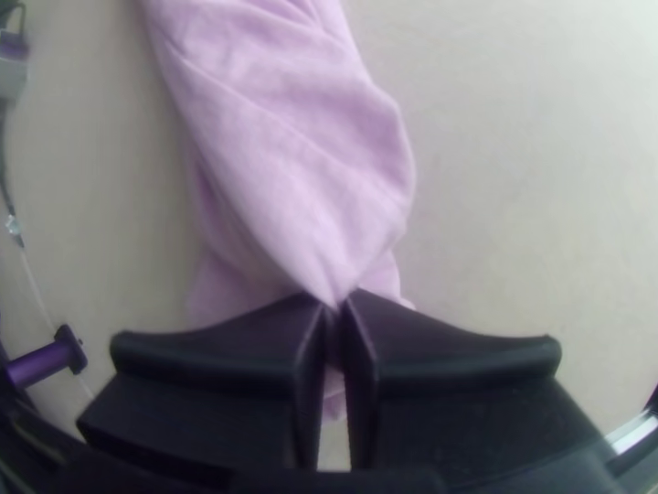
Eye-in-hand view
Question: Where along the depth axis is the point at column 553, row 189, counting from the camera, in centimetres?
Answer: roughly 12.1 centimetres

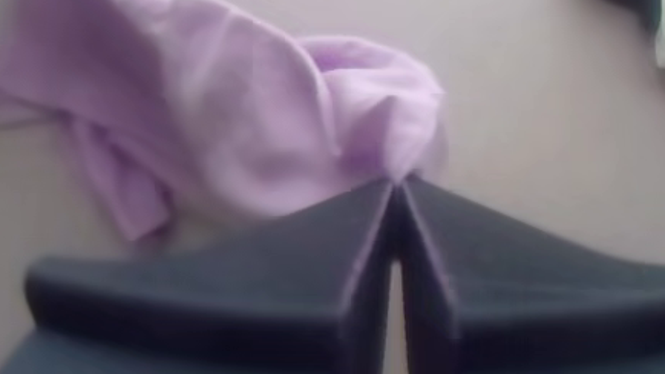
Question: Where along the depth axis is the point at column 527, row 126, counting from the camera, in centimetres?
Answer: roughly 31.0 centimetres

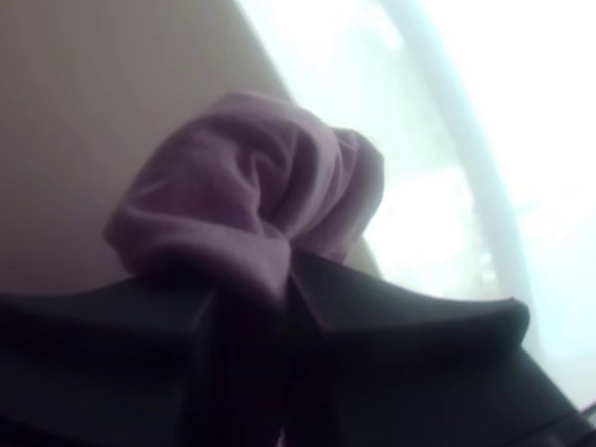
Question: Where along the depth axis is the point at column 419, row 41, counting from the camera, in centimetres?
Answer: roughly 40.9 centimetres

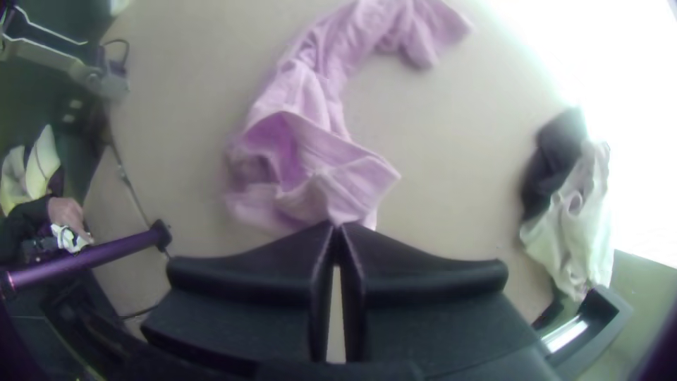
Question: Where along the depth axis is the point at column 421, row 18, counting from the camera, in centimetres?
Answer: roughly 29.0 centimetres

